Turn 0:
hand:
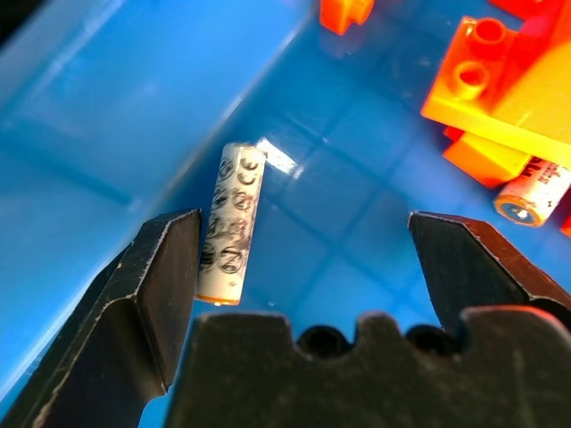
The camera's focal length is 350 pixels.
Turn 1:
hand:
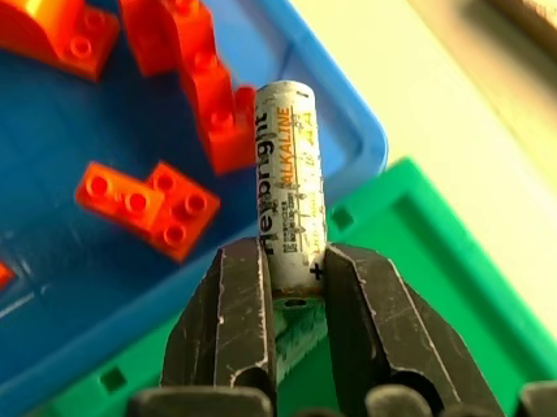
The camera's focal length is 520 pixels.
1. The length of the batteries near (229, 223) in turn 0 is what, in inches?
Roughly 1.9 inches.
